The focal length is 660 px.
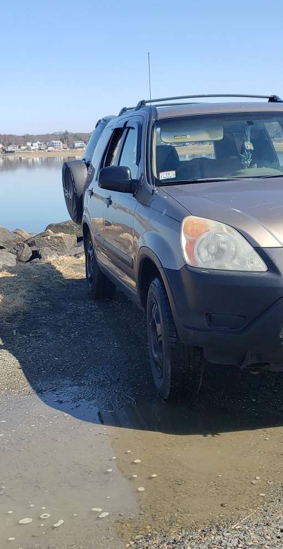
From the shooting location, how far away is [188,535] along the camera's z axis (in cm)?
296

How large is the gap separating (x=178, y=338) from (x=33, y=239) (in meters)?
14.7

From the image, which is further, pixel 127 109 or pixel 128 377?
pixel 127 109

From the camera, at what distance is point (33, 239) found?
18.0 meters

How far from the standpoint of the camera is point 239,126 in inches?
202

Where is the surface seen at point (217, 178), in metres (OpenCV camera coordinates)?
(0.54, -0.69, 4.67)

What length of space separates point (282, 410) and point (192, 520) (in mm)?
1365

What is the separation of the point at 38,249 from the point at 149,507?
11.9m

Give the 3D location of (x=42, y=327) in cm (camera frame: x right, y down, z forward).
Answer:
(-98, 51, 661)

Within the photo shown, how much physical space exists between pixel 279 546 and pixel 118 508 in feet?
2.59

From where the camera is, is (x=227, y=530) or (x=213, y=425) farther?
(x=213, y=425)

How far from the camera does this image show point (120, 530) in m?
3.03

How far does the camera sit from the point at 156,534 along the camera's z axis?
298cm

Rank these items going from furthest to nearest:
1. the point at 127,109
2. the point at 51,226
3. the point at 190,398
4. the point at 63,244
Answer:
the point at 51,226, the point at 63,244, the point at 127,109, the point at 190,398

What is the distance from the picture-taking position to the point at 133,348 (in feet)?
18.7

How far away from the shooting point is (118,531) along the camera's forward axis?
302cm

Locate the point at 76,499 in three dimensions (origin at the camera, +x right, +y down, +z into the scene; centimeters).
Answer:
(-32, 109, 333)

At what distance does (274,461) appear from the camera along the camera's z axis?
3599mm

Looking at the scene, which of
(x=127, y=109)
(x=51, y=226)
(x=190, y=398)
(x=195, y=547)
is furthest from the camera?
(x=51, y=226)

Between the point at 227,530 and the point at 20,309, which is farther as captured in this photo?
the point at 20,309

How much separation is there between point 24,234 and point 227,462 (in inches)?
794

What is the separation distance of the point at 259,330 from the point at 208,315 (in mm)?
300

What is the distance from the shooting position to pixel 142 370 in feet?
16.8
